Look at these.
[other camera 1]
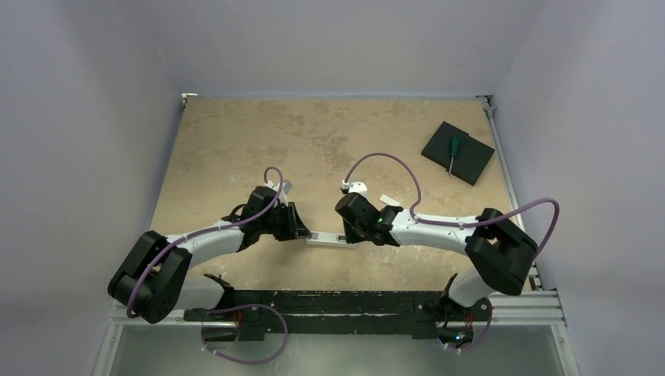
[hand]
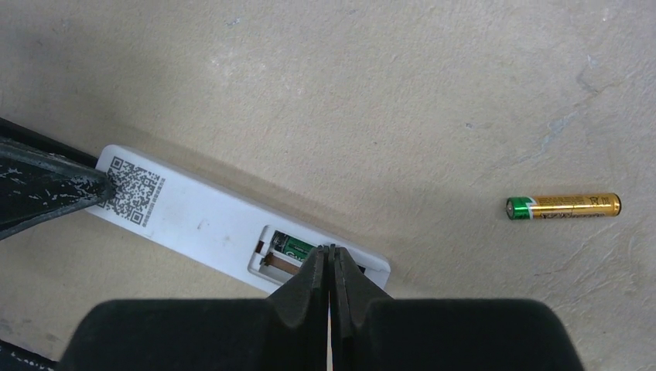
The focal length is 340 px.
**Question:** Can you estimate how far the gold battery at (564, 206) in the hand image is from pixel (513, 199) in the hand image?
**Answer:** 0.020 m

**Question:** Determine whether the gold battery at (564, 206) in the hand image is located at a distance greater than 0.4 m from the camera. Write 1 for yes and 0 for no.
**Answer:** 0

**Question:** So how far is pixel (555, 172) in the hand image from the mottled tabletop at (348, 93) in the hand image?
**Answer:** 0.099 m

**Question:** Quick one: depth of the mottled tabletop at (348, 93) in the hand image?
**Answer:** 0.155 m

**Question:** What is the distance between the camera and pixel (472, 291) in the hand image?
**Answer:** 0.167 m

